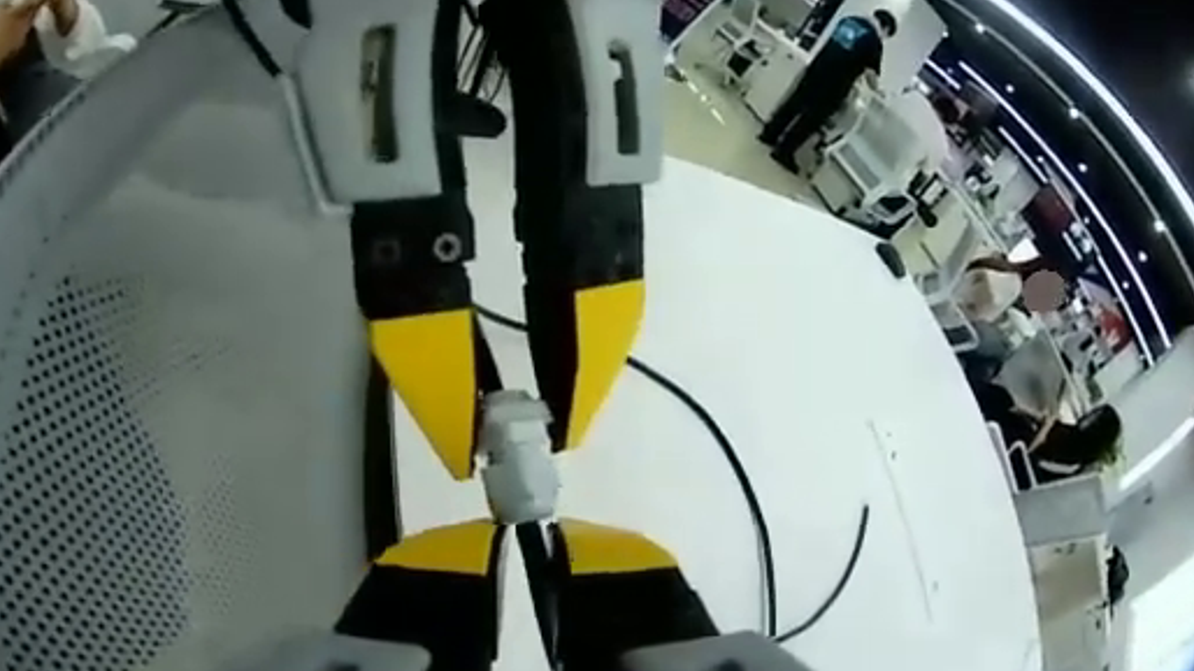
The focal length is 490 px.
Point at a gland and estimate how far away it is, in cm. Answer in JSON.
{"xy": [516, 449], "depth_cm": 10.9}
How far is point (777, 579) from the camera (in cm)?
32.3
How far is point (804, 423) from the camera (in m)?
0.451
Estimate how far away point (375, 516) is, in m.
0.259
